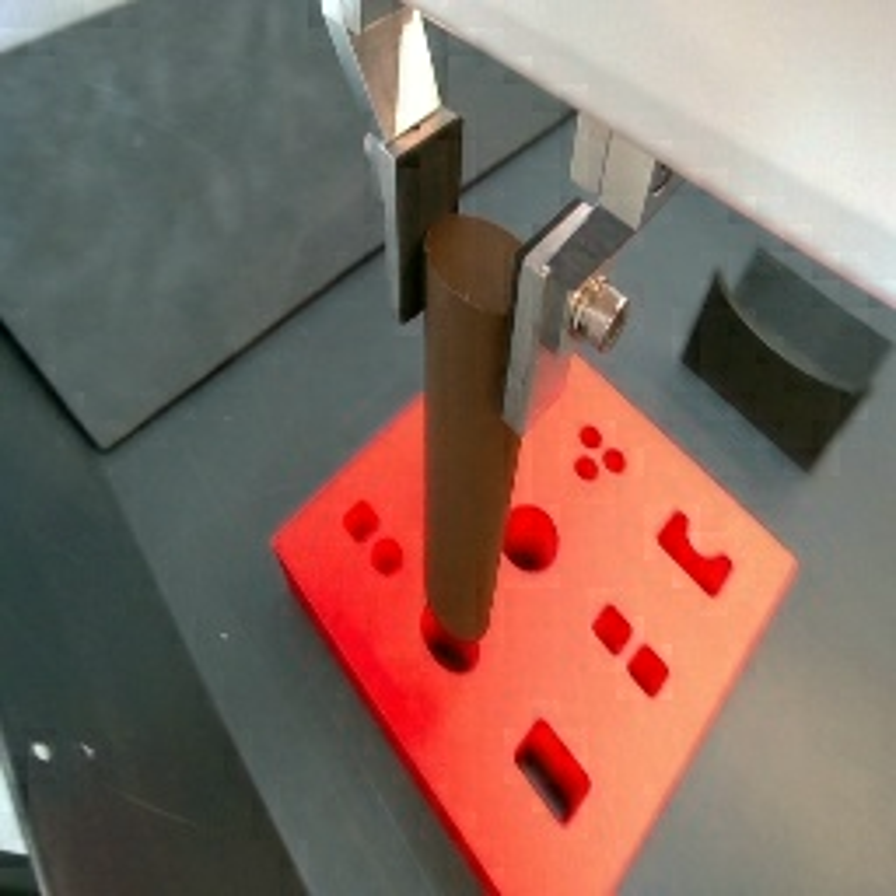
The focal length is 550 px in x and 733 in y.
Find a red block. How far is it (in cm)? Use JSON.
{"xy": [635, 593], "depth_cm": 32.1}
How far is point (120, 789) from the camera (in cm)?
22.6
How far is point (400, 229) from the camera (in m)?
0.13
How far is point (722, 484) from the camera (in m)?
0.41
